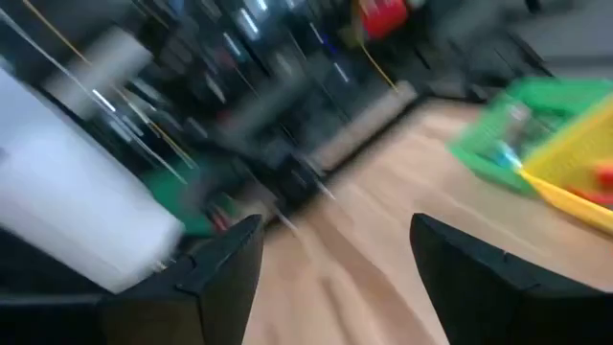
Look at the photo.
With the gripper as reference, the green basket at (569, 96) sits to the right.
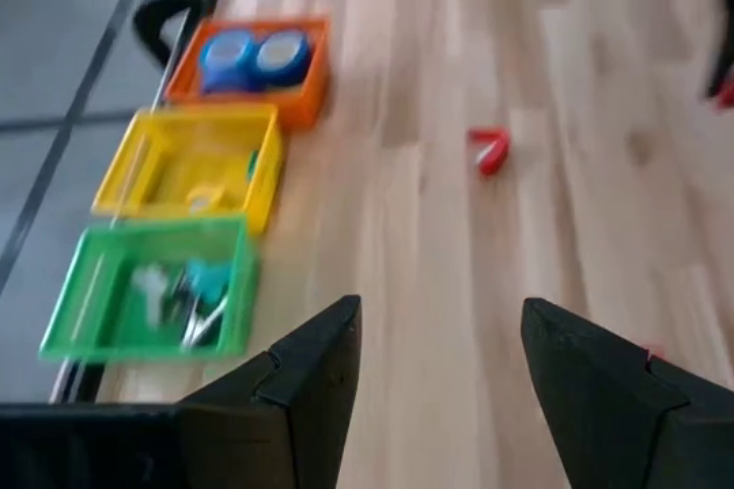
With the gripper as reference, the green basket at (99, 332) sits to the left.
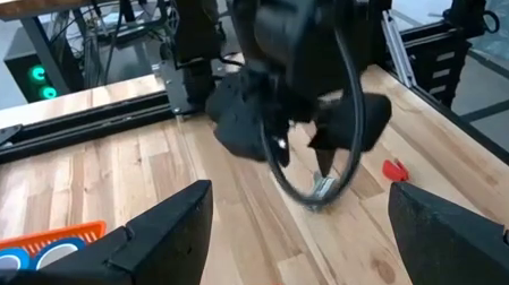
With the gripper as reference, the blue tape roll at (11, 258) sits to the left.
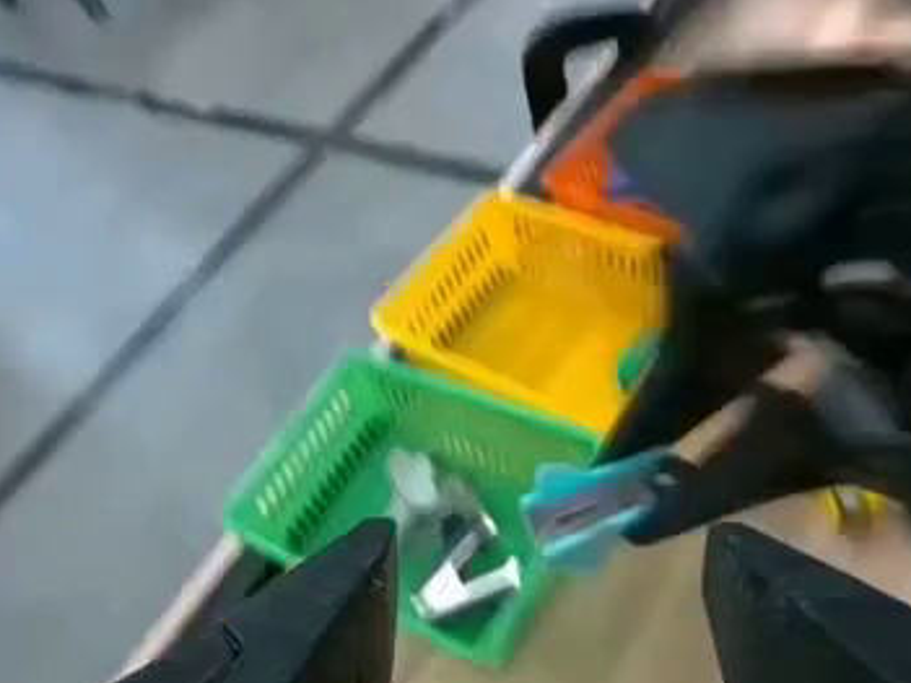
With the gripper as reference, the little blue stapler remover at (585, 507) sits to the right.
